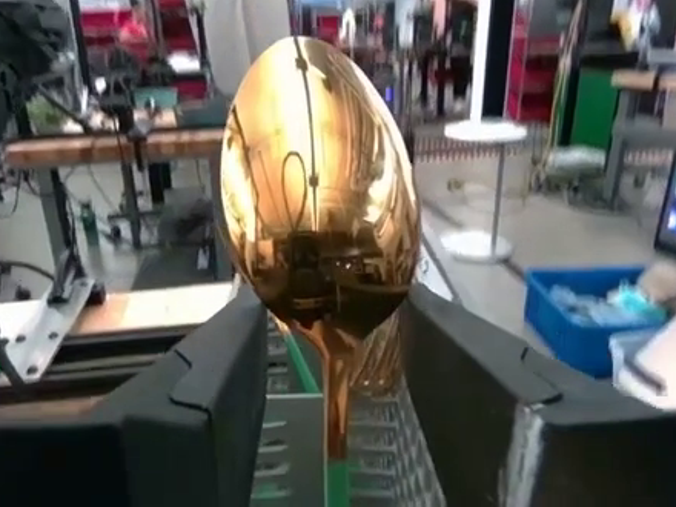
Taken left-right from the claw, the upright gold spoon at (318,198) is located 0.5 centimetres left.
